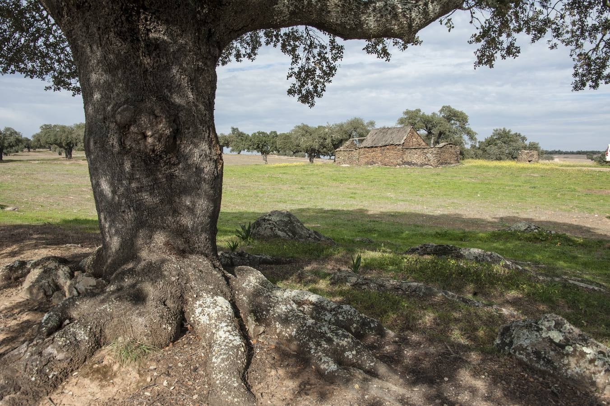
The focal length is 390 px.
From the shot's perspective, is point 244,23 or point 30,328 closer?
point 30,328

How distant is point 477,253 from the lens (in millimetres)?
8805

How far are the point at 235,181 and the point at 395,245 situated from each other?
27.4m

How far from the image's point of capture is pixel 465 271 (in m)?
7.39

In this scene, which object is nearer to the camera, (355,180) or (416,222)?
(416,222)

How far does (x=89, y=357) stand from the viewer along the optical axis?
11.5ft

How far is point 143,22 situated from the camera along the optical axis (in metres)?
4.18

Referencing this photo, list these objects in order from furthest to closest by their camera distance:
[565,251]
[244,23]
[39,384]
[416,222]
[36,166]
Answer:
[36,166] → [416,222] → [565,251] → [244,23] → [39,384]

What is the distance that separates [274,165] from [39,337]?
167ft

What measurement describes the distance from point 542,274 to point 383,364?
6148mm

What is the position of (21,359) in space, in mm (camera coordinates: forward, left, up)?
(3303, 2419, -1337)

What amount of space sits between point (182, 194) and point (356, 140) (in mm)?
68978

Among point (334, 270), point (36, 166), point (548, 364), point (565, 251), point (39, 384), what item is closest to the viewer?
point (39, 384)

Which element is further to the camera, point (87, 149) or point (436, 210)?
point (436, 210)

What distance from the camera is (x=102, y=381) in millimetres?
3359

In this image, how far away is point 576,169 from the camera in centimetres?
4078

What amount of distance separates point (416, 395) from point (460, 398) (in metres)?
0.40

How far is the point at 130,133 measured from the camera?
405 cm

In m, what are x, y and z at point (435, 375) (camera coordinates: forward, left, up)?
(3.84, -1.30, -1.71)

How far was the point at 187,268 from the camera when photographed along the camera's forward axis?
14.1 ft

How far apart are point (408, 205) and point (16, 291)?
21.8m

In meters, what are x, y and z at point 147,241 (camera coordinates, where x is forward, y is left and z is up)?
(4.34, 1.77, -0.43)

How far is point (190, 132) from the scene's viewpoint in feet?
14.2
